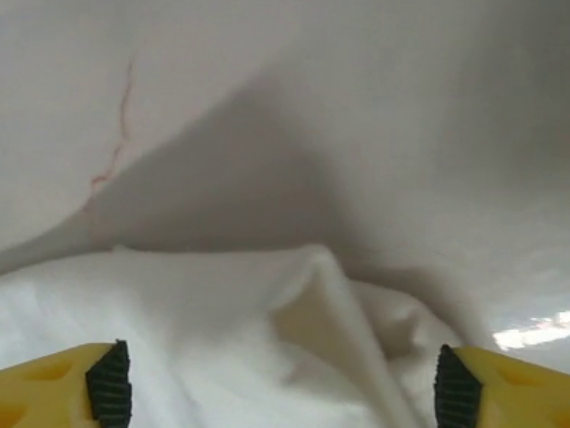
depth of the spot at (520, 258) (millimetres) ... 108
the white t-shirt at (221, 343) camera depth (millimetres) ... 137
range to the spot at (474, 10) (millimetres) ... 85
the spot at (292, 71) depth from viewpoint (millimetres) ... 107
